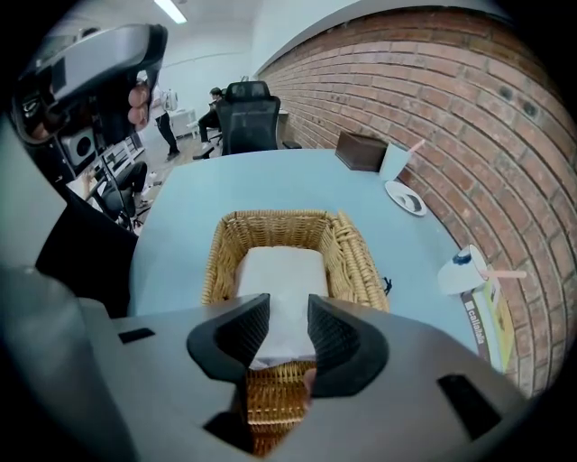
Give the pixel coordinates of the wicker holder. If it isn't there, say null. (359, 263)
Depth reading at the spot at pixel (357, 209)? Round it. 30 centimeters
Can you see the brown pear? no
Please determine how far apart the spot at pixel (207, 195) and the spot at pixel (339, 180) are. Round it. 35 centimeters
